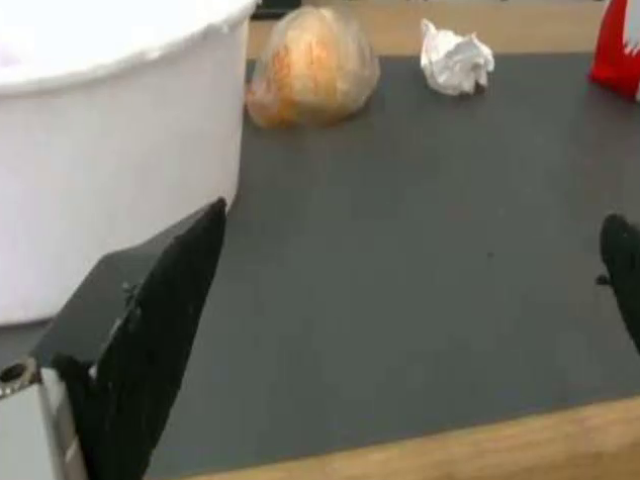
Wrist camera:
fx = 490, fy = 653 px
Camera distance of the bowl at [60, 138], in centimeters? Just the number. 19.2
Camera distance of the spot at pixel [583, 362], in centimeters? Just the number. 20.8
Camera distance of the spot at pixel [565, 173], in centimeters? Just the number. 33.4
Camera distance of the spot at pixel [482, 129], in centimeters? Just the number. 38.9
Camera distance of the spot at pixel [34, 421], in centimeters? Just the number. 7.2
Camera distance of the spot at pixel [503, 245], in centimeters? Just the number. 27.4
